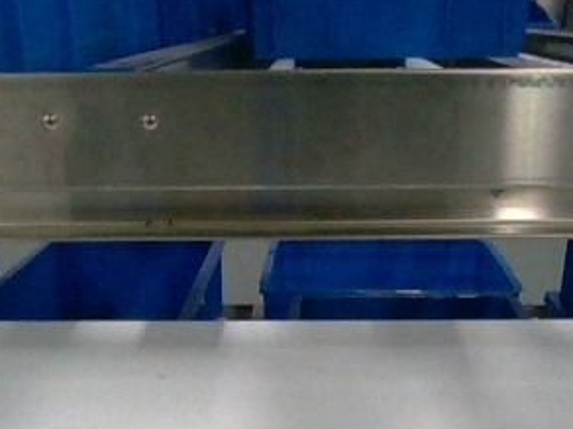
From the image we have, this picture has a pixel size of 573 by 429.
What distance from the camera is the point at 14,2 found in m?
0.505

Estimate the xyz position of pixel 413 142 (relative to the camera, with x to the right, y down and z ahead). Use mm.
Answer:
(75, -42, 474)

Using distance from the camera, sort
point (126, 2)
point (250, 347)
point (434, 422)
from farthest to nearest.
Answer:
point (126, 2)
point (250, 347)
point (434, 422)

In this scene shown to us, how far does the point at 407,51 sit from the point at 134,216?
1.894 ft

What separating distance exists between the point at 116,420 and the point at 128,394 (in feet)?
0.085

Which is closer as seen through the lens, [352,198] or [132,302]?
[352,198]

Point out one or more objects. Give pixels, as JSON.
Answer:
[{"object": "steel rack level", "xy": [265, 147]}]

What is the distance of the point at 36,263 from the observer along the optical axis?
4.812 feet

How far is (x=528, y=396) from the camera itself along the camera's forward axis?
18.57 inches

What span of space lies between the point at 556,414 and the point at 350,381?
12.7cm

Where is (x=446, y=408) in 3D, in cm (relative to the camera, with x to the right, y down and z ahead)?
(9.6, 11.6, 46.3)

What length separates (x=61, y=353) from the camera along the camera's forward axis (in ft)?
1.754

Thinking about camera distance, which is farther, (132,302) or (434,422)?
(132,302)

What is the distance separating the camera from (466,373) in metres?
0.498

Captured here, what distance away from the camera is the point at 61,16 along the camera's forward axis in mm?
582

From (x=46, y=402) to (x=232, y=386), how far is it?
11.4cm

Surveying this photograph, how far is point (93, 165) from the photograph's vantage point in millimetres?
483

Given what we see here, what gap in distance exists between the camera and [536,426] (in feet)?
1.462
